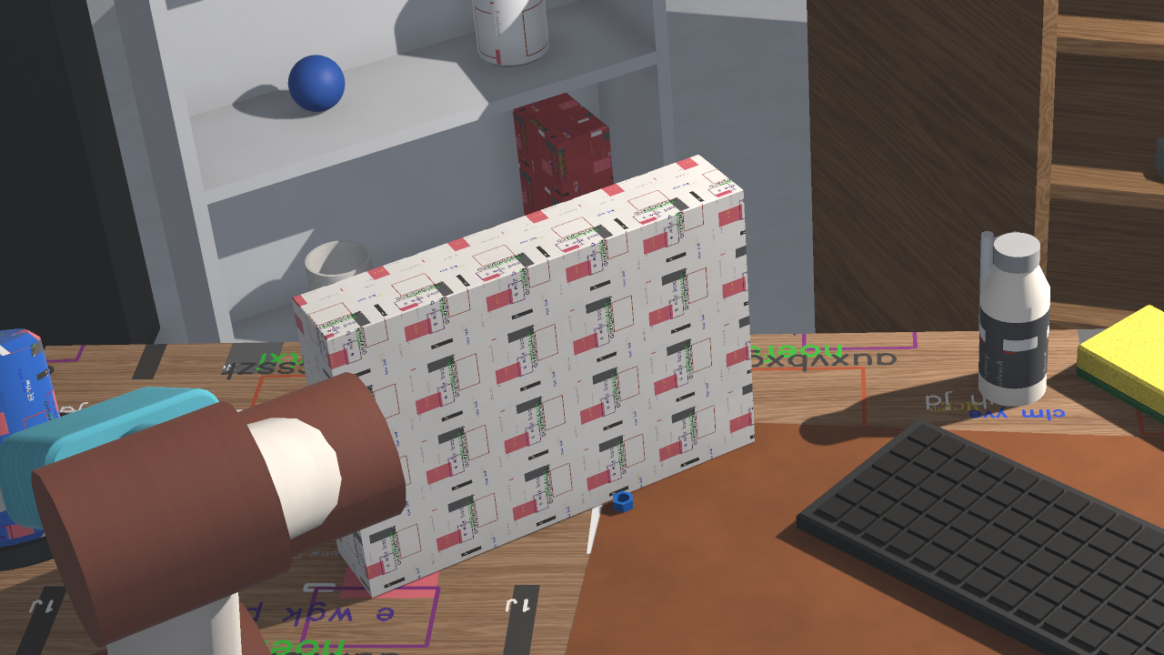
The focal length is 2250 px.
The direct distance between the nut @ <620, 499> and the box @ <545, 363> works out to 13 centimeters.
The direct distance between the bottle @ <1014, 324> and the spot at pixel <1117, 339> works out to 9 centimeters.
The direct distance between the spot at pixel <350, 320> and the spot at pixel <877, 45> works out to 99 centimeters.
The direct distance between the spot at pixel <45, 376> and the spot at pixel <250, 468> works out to 46 centimeters.
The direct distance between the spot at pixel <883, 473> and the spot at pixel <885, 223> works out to 85 centimeters.
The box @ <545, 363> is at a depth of 140 centimeters.
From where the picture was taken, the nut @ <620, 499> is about 148 centimeters away.
